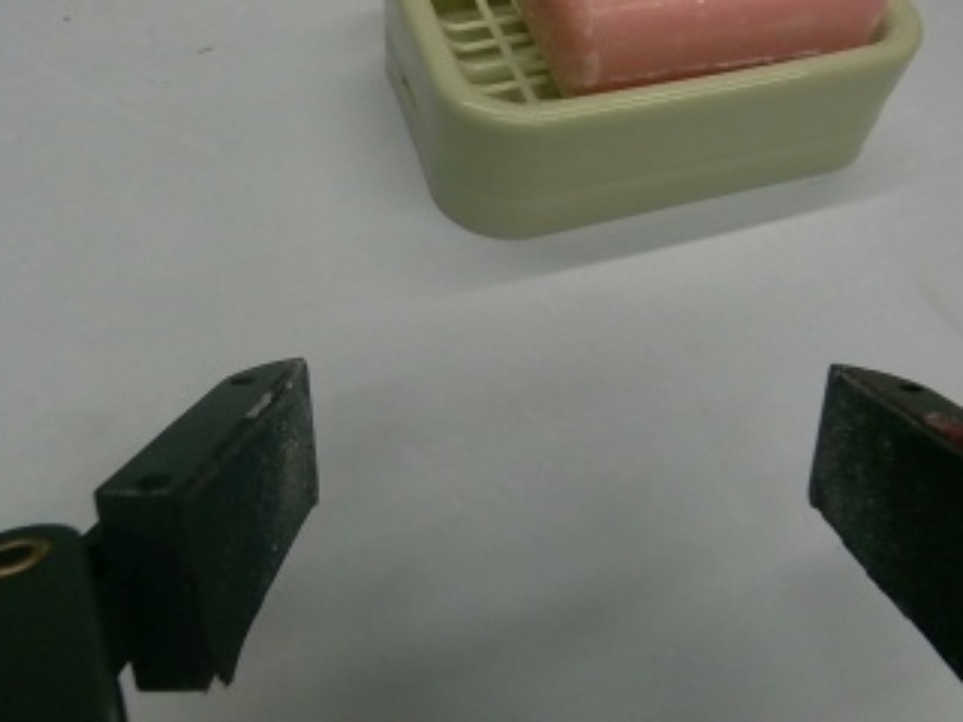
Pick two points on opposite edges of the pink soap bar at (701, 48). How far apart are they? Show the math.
Actual span ≈ 7.0 cm
Edges: (543, 48), (841, 48)
Span in pixels = 841 − 543 = 298 px
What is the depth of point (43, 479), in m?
0.12
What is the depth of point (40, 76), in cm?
17.9
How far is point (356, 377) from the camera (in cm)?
13.8
